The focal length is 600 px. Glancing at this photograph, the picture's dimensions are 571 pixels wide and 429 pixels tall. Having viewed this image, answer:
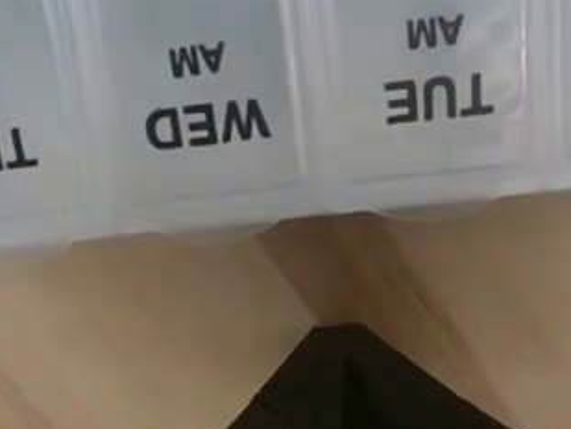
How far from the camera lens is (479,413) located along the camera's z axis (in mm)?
70

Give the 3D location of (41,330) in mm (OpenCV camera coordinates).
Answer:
(-44, 21, 106)

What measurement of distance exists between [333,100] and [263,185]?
1.2 cm

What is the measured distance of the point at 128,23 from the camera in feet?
0.210

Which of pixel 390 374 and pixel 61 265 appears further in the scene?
pixel 61 265

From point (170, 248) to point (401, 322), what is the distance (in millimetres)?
42

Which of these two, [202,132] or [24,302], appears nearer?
[202,132]

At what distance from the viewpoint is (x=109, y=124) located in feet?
0.214

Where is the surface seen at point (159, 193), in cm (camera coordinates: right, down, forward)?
(-1.4, -0.2, 6.7)

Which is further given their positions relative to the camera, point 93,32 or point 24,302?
point 24,302

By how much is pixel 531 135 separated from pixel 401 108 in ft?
0.048

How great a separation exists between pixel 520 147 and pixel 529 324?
5.0 cm

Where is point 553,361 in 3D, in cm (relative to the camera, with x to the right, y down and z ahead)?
(4.8, 2.6, 10.6)

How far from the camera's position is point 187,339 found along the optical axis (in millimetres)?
106

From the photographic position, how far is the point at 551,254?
103mm

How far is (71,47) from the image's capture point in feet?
0.211

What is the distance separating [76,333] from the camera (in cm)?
10.6

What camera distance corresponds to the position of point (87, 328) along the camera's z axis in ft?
0.347

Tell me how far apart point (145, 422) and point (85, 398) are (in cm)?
1.2

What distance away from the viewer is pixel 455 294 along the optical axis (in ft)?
0.342

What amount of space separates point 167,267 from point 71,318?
0.020 metres
